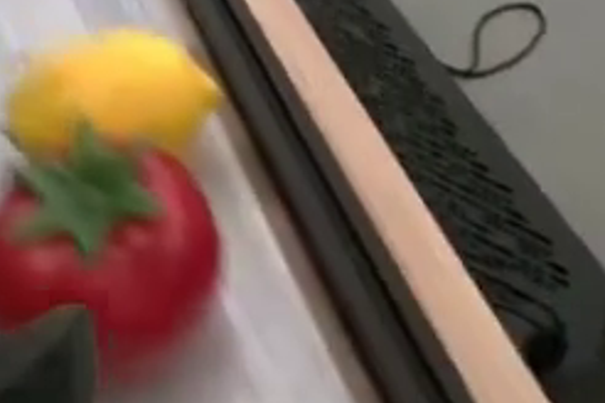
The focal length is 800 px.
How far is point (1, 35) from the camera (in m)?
0.35
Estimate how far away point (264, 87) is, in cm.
30.1
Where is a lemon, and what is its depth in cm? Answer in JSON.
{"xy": [121, 82], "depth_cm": 25.9}
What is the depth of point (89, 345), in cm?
10.4
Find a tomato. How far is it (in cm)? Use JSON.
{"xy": [99, 242], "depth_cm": 20.2}
